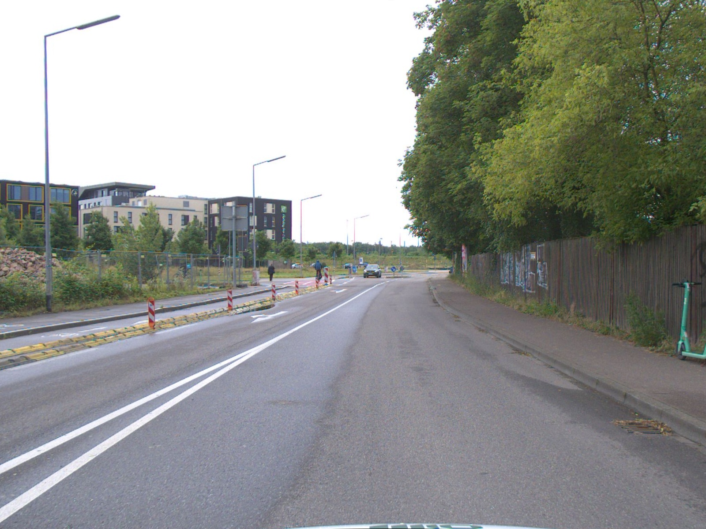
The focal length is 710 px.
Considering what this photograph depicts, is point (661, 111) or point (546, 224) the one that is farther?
point (546, 224)

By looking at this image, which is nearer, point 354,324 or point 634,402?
point 634,402

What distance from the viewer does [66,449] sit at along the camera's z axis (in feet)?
19.8

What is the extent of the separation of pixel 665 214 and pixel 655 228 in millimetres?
394

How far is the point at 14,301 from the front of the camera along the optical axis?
21.9 m

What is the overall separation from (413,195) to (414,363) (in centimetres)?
1837

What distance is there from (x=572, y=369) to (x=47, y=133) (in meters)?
18.6

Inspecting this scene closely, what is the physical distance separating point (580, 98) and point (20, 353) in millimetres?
10404

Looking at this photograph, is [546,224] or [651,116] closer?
[651,116]

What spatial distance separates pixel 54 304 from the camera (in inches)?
948

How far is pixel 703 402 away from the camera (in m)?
7.65

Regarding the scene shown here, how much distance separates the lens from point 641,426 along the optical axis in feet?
23.7

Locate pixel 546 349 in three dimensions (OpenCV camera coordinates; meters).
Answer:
(3.46, 1.46, 12.61)

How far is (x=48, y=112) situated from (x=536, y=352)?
17.6 m

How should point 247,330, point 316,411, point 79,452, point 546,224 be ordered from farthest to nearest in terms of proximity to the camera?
point 546,224 → point 247,330 → point 316,411 → point 79,452

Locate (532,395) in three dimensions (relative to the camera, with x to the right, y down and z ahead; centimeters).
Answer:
(224, 155, 880)

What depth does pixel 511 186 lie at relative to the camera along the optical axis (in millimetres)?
12586

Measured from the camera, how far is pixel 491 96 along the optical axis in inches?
703

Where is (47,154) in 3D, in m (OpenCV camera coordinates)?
(-9.57, -3.31, 22.87)

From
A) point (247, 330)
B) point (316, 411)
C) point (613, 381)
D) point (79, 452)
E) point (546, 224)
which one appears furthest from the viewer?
point (546, 224)

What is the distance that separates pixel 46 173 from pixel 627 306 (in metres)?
18.0

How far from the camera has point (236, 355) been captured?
12377 millimetres

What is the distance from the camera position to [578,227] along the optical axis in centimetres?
2165
